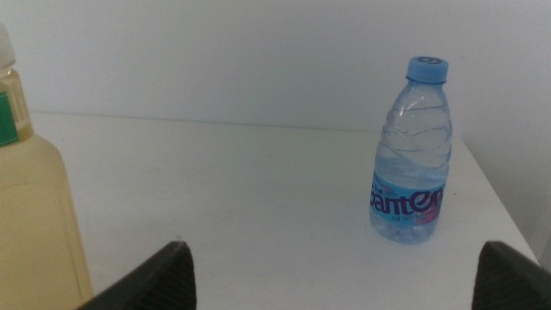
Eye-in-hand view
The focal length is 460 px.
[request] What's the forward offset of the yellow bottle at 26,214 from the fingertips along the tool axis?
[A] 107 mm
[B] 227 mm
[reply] A
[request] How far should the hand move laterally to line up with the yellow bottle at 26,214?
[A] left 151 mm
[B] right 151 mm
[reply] A
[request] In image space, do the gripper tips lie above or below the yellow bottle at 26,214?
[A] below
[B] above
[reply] A
